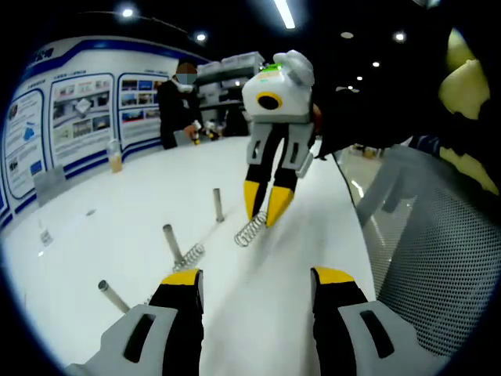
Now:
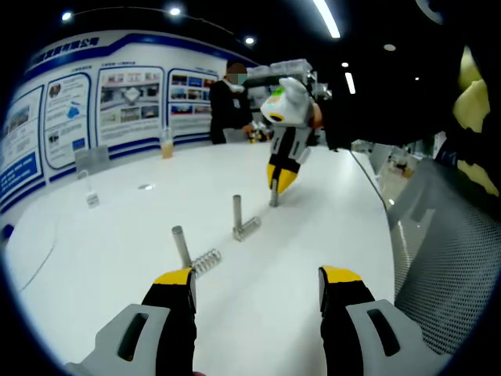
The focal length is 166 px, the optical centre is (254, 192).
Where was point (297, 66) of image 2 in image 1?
[249, 60]
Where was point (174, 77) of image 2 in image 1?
[124, 82]
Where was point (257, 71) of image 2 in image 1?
[208, 68]
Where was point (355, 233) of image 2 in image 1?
[322, 242]
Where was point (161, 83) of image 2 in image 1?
[111, 90]
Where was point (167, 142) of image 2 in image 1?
[115, 154]
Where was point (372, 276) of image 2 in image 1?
hidden
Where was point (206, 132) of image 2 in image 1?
[157, 137]
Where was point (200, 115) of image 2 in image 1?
[152, 119]
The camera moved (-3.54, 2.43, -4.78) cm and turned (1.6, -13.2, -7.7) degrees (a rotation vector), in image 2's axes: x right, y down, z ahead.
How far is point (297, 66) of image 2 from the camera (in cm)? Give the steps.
Match in image 1: (249, 60)
Lens distortion: too large to triangulate
Depth by eye ≈ 185.5 cm
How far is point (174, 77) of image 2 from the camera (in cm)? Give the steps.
Match in image 1: (124, 82)
Lens distortion: too large to triangulate
Depth by eye ≈ 170.0 cm
